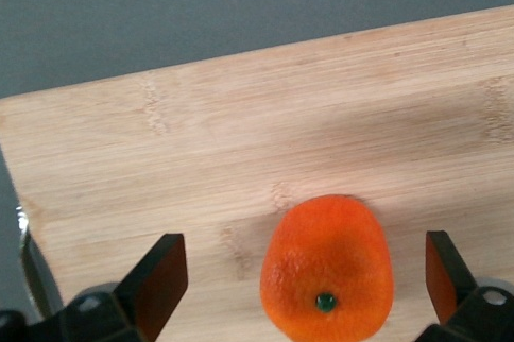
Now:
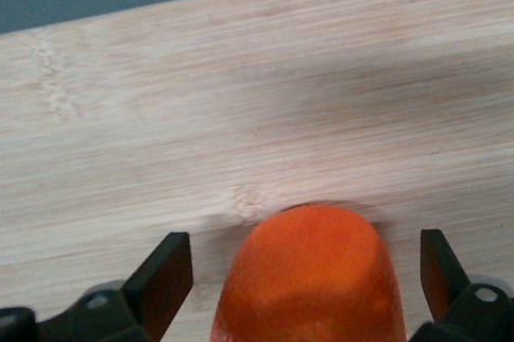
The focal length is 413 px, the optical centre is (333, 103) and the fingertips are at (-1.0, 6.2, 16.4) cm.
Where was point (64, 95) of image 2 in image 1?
[159, 117]
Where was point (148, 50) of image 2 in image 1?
[218, 87]
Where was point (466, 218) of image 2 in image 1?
[439, 208]
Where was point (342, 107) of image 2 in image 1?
[350, 127]
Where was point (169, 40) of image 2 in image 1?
[233, 81]
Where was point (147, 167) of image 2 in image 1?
[212, 169]
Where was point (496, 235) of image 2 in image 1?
[462, 221]
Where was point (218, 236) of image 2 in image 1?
[259, 220]
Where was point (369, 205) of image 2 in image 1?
[368, 198]
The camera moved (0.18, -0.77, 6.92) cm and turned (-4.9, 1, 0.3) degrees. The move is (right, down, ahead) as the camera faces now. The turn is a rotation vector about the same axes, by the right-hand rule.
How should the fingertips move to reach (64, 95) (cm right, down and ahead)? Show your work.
In image 1: (159, 117)
Lens distortion: small
Without the rotation = (159, 117) rotated by (4.9, -1, -0.3) degrees = (150, 83)
Shift in x = 150 - 64 = 86 px
Pixels from centre = 150 - 333 = -183 px
Depth = (focal length * move right - pixels from centre * move ahead) / shift = (413 * 0.18 - (-183) * 6.92) / 86 = (74.34 - (-1266.36)) / 86 = 1340.7 / 86 = 15.6 cm
Right of the camera = (x - centre x) * depth / focal length = (64 - 333) * 15.6 / 413 = -10.2 cm
Down from the camera = (y - centre y) * depth / focal length = (95 - 103) * 15.6 / 413 = -0.3 cm
Offset = (right, down, depth) - fingertips = (-10.2, -0.3, 15.6) - (-1.0, 6.2, 16.4) = (-9.2, -6.5, -0.8) cm
Between the fingers? no
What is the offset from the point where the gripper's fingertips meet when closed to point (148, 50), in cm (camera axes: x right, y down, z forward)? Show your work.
In image 1: (218, 87)
Lens distortion: small
Without the rotation = (218, 87) rotated by (4.9, -1, -0.3) degrees = (209, 52)
Shift in x = 209 - 148 = 61 px
Pixels from centre = 209 - 333 = -124 px
Depth = (focal length * move right - pixels from centre * move ahead) / shift = (413 * 0.18 - (-124) * 6.92) / 61 = (74.34 - (-858.08)) / 61 = 932.42 / 61 = 15.3 cm
Right of the camera = (x - centre x) * depth / focal length = (148 - 333) * 15.3 / 413 = -6.9 cm
Down from the camera = (y - centre y) * depth / focal length = (50 - 103) * 15.3 / 413 = -2.0 cm
Offset = (right, down, depth) - fingertips = (-6.9, -2.0, 15.3) - (-1.0, 6.2, 16.4) = (-5.9, -8.2, -1.1) cm
Between the fingers? no
